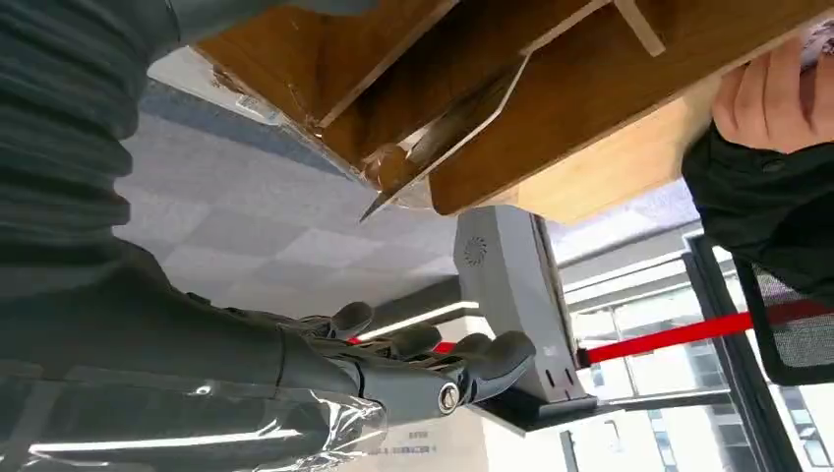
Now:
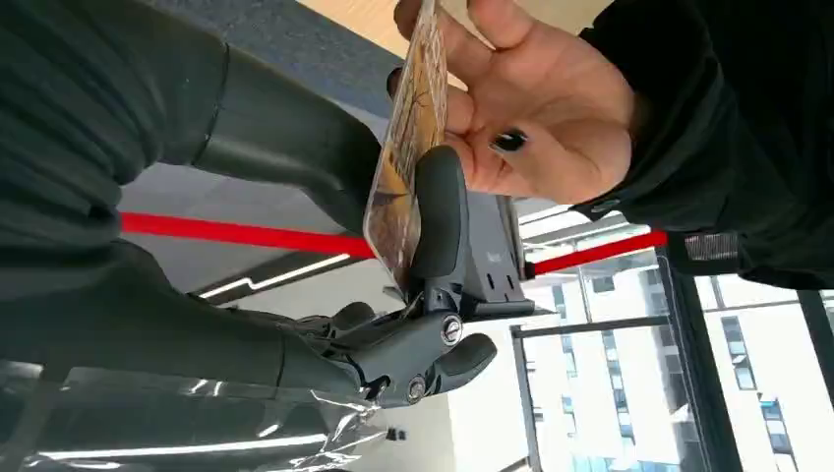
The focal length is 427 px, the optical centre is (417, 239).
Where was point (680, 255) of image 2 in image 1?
[769, 356]
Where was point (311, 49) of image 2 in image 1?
hidden
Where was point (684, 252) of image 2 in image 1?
[774, 355]
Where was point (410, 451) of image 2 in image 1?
out of view
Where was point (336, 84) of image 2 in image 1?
hidden
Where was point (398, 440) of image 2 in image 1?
out of view
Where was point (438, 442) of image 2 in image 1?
out of view
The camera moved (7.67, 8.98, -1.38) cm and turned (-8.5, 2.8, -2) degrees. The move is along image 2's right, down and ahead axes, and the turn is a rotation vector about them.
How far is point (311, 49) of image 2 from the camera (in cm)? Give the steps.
In image 1: hidden, so can't triangulate
Depth: about 151.2 cm
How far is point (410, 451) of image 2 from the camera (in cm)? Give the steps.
In image 1: out of view, so can't triangulate
Depth: about 306.0 cm
